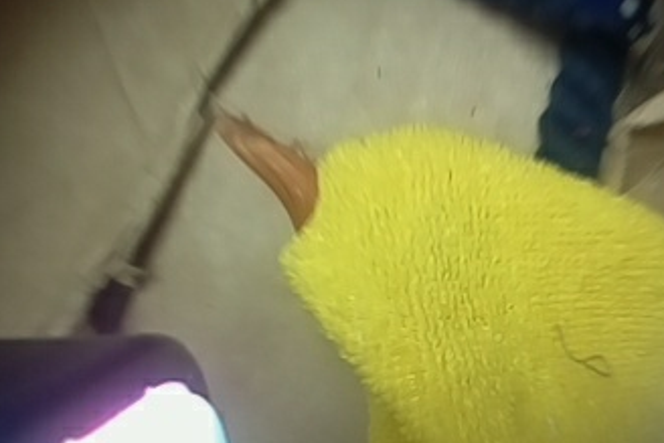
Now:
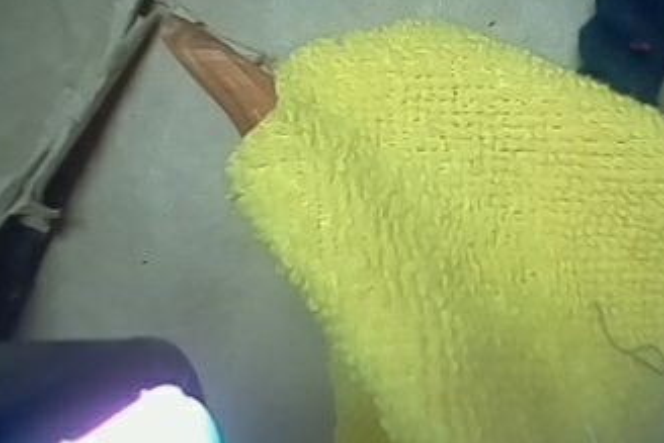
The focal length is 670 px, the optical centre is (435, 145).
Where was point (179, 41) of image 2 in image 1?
[233, 135]
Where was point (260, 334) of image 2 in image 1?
[304, 359]
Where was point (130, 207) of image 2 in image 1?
[197, 264]
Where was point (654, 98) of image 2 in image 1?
[595, 168]
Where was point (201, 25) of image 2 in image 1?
[247, 120]
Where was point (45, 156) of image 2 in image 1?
[130, 228]
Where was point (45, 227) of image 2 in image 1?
[132, 283]
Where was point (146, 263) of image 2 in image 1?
[212, 308]
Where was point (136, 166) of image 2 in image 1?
[200, 232]
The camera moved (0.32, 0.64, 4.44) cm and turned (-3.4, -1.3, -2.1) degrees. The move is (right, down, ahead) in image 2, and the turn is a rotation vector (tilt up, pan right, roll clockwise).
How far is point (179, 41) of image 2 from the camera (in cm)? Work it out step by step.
In image 1: (233, 135)
Lens distortion: small
Corrected for the turn = (233, 135) rotated by (3.4, 1.3, 2.1) degrees = (250, 88)
Parallax in x = 250 - 179 = 71 px
Pixels from centre = 250 - 435 = -185 px
Depth = (focal length * move right - pixels from centre * move ahead) / parallax = (670 * 0.32 - (-185) * 4.44) / 71 = (214.4 - (-821.4)) / 71 = 1035.8 / 71 = 14.6 cm
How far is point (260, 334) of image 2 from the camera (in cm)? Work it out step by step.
In image 1: (304, 359)
Lens distortion: small
Corrected for the turn = (304, 359) rotated by (3.4, 1.3, 2.1) degrees = (315, 311)
Parallax in x = 315 - 260 = 55 px
Pixels from centre = 315 - 435 = -120 px
Depth = (focal length * move right - pixels from centre * move ahead) / parallax = (670 * 0.32 - (-120) * 4.44) / 55 = (214.4 - (-532.8)) / 55 = 747.2 / 55 = 13.6 cm
